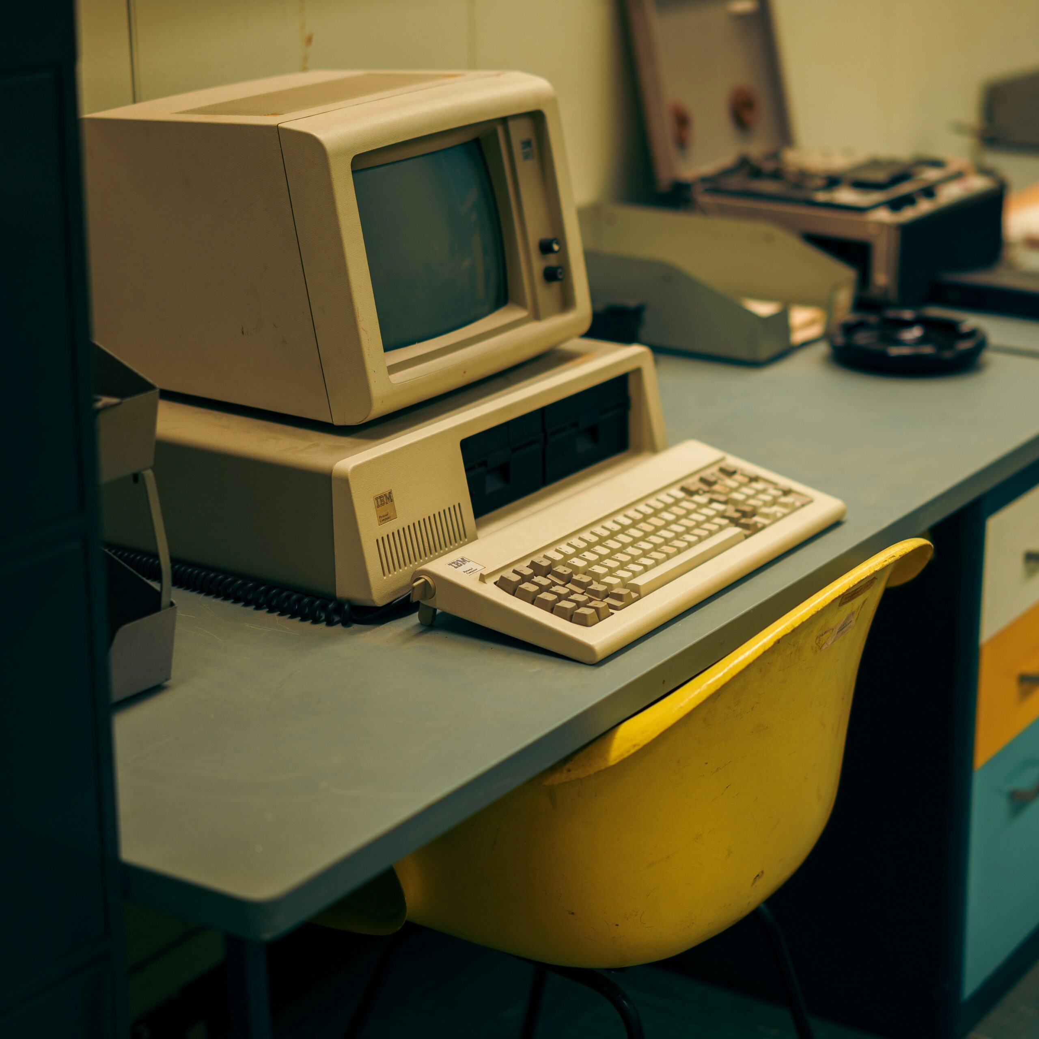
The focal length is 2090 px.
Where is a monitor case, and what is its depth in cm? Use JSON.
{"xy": [294, 244], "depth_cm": 181.7}
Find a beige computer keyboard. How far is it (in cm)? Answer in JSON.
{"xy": [624, 553], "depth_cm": 187.1}
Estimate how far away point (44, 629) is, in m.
1.453
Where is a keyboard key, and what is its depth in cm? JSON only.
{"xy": [687, 561], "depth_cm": 186.7}
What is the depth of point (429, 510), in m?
1.853
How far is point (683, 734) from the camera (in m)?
1.736
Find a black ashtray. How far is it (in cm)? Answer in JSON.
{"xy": [907, 343], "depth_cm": 248.2}
